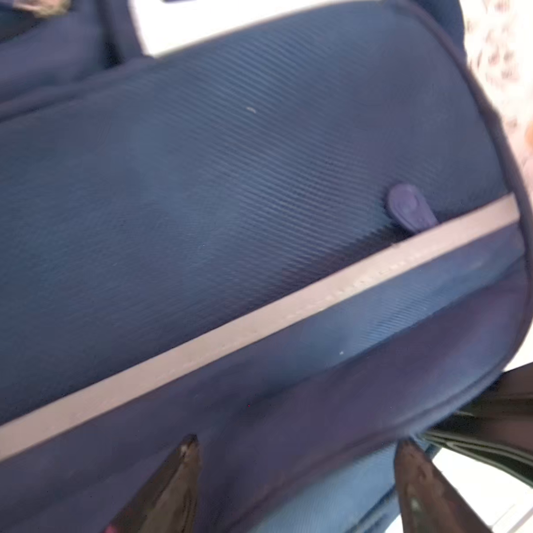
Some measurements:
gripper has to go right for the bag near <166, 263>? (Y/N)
N

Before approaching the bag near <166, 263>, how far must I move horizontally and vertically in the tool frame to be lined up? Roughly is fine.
4 cm to the left; 5 cm up

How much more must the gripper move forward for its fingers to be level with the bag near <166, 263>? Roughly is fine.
3 cm

